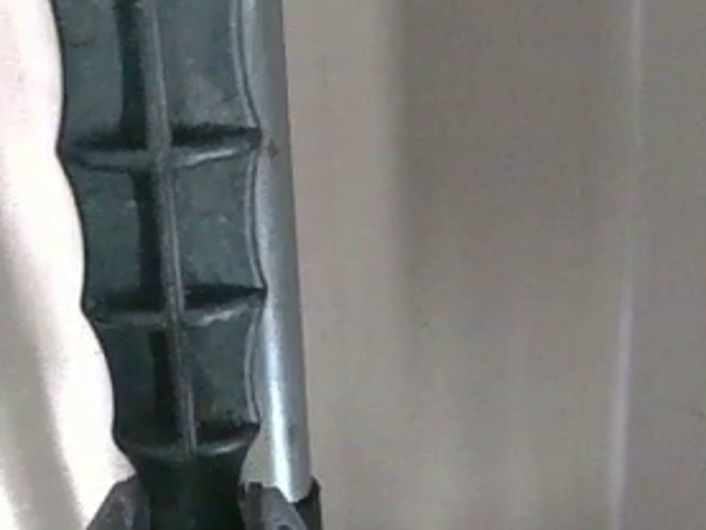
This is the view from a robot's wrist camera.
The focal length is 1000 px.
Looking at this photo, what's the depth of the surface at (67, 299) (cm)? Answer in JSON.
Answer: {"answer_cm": 17.0}
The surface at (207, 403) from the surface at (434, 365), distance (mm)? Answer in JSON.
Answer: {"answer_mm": 92}
